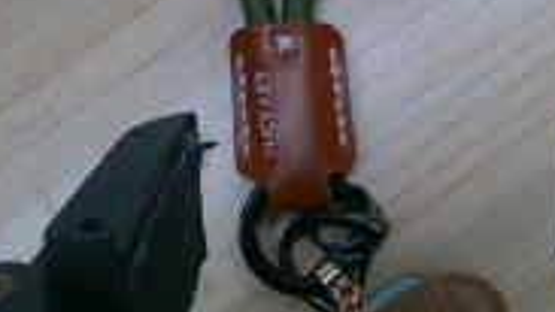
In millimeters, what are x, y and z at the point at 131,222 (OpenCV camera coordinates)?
(-16, 7, 75)

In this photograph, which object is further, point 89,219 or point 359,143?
point 359,143

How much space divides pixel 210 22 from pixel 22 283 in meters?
0.092

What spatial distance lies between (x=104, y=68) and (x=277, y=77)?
4.2 cm

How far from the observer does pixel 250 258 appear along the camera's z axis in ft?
0.456

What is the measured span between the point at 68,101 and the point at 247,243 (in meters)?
0.053

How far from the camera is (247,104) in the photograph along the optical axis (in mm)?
139

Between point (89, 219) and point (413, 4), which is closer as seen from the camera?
point (89, 219)

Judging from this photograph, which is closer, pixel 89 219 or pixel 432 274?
pixel 89 219

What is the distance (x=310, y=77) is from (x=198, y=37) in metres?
0.030

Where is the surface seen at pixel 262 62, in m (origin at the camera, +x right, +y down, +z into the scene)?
(-0.003, -0.020, 0.137)

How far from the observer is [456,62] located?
144 mm

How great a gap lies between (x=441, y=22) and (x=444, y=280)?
5.7 centimetres

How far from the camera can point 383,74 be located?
146mm

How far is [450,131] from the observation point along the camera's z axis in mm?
144

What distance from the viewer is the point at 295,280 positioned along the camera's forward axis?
0.453ft

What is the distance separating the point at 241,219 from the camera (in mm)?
140

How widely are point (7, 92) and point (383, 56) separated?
0.282ft

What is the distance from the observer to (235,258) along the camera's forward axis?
0.146 meters

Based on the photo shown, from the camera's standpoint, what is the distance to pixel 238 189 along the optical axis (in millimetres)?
147

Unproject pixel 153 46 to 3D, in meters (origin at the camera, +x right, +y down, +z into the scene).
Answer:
(-0.028, -0.025, 0.151)
